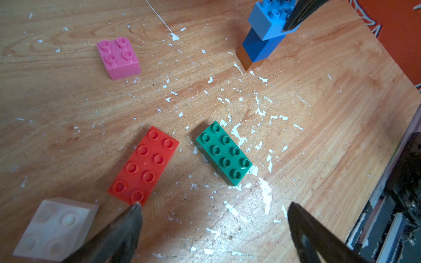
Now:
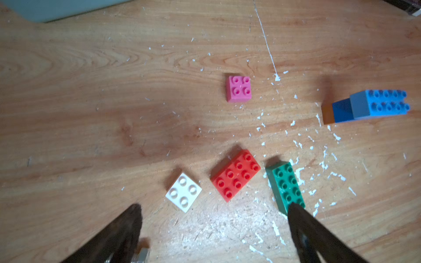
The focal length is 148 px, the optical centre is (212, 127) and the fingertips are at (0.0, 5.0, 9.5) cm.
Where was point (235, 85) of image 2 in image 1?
[106, 52]
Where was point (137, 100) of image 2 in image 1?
out of view
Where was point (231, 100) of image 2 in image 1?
[114, 75]
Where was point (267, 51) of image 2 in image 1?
[152, 12]
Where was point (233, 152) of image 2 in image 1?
[140, 139]
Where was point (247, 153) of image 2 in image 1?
[150, 130]
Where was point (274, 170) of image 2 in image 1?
[198, 137]
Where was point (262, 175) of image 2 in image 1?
[192, 151]
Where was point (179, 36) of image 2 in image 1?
[4, 14]
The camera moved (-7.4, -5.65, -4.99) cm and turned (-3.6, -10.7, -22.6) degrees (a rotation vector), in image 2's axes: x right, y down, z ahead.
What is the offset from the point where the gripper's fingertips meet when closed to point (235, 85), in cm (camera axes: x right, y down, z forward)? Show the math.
Match in image 1: (106, 52)
Lens distortion: small
With the camera's turn undone = (106, 52) rotated by (3.6, 10.7, 22.6) degrees = (175, 19)
Parallax in y = 19 - 85 = -66 px
Pixels from centre = 19 - 127 = -108 px
Depth = (focal length × move down - pixels from centre × move ahead) / parallax = (148 × (-5.65) - (-108) × (-4.99)) / (-66) = (-836.2 - 538.92) / (-66) = -1375.12 / (-66) = 20.8 cm
Right of the camera ≈ 3.2 cm
Down from the camera ≈ -5.5 cm
From the fingertips = (right, down, depth) - fingertips = (3.2, -5.5, 20.8) - (0.0, 5.0, 9.5) = (3.2, -10.5, 11.3) cm
Would closing now pinch that exact spot? no
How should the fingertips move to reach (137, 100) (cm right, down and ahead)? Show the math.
Match in image 1: out of view, so can't triangulate
Depth ≈ 19.9 cm
Right of the camera = (x - centre x) × depth / focal length = (137 - 212) × 19.9 / 148 = -10.1 cm
Down from the camera = (y - centre y) × depth / focal length = (100 - 127) × 19.9 / 148 = -3.6 cm
From the fingertips = (right, down, depth) - fingertips = (-10.1, -3.6, 19.9) - (0.0, 5.0, 9.5) = (-10.1, -8.6, 10.4) cm
Would closing now pinch that exact spot? no
